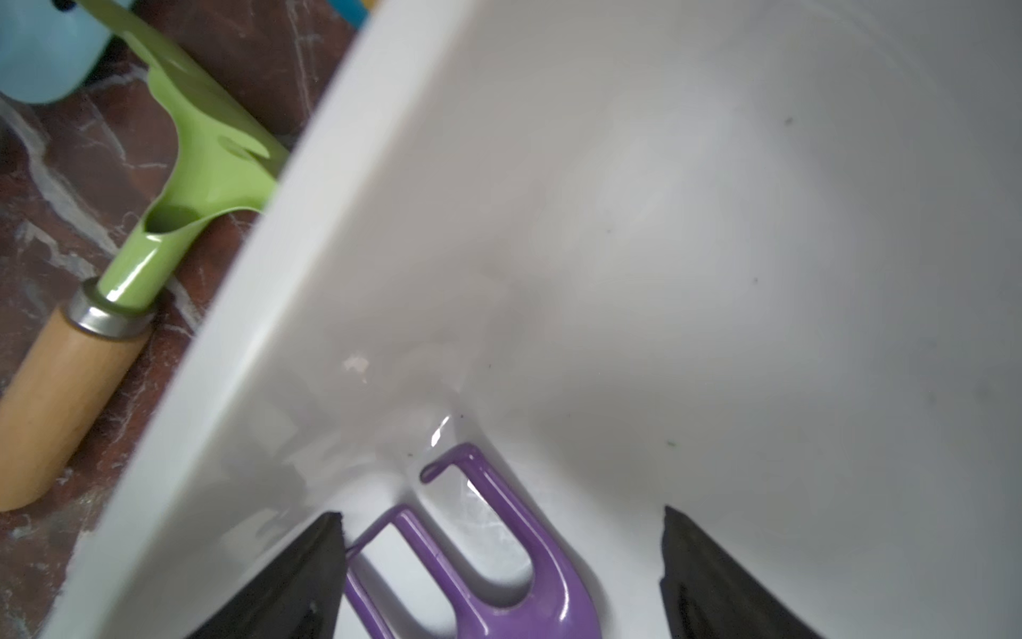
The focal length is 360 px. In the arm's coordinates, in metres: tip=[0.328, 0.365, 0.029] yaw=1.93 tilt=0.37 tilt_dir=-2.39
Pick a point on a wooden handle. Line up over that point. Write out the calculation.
Wooden handle: pixel (76, 365)
Where the gripper would land: (509, 491)
Error right in the image ≈ -0.135 m
Error up in the image ≈ 0.035 m
Image right, in the arm's axes = (cos(yaw), sin(yaw)) = (cos(1.93), sin(1.93)) = (-0.352, 0.936)
Image up, in the arm's axes = (-sin(yaw), cos(yaw)) = (-0.936, -0.352)
Move = error right × image right + error up × image up = -0.135 × (-0.352, 0.936) + 0.035 × (-0.936, -0.352) = (0.015, -0.139) m
Goal = tip + move = (0.328, 0.365) + (0.015, -0.139) = (0.343, 0.226) m
Distance to move = √(0.015² + (-0.139)²) = 0.140 m
Lined up before the move (within 0.02 m)? 0.140 ≥ 0.02, so no
